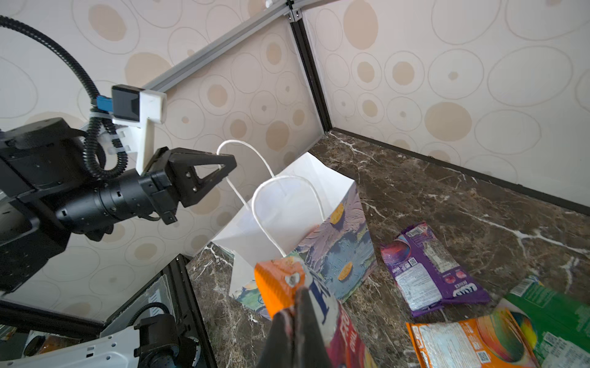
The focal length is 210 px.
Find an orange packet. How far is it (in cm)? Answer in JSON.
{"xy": [484, 341], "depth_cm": 30.1}
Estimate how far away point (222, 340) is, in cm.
48.2
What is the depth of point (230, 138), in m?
0.68
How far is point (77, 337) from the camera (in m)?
0.59
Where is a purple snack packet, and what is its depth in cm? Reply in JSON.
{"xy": [431, 277], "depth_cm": 37.6}
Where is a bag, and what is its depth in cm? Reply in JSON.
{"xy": [281, 225], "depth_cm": 40.3}
